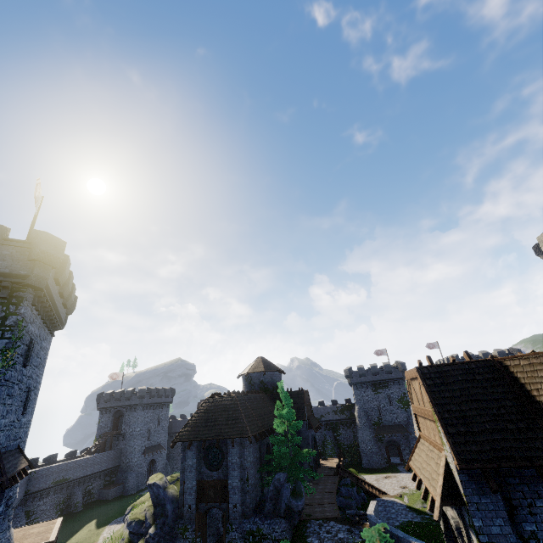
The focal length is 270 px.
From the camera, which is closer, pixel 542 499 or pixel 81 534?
pixel 542 499

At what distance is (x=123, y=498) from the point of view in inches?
1773

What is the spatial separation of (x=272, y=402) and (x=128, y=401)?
37.0m

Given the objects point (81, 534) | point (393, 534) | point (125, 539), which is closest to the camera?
point (393, 534)

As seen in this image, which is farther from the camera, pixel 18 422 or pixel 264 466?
pixel 264 466

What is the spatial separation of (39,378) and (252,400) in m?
18.0

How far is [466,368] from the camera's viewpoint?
11195 millimetres

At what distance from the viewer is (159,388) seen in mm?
59281

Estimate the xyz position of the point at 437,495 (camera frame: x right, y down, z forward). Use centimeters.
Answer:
(553, 748, 905)

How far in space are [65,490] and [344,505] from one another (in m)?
43.6

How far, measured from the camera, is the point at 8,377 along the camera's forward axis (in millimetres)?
13914

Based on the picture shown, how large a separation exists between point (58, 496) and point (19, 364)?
4148cm

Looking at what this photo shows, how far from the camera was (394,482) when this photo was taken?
39156mm

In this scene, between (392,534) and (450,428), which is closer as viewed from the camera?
(450,428)

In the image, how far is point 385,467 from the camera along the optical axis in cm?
4803

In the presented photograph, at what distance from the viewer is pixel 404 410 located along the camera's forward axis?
5103 centimetres

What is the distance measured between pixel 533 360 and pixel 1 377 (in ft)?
76.8

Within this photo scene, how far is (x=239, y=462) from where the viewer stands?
70.4 ft

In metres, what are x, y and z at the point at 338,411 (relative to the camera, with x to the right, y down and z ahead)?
(13.78, 28.88, 56.19)

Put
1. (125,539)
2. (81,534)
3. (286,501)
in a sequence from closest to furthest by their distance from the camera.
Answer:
1. (286,501)
2. (125,539)
3. (81,534)

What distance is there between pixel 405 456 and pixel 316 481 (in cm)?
2901

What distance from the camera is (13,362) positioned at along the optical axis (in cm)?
1431

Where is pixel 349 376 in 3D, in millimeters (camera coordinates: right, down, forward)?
(15735, 21239, 55031)
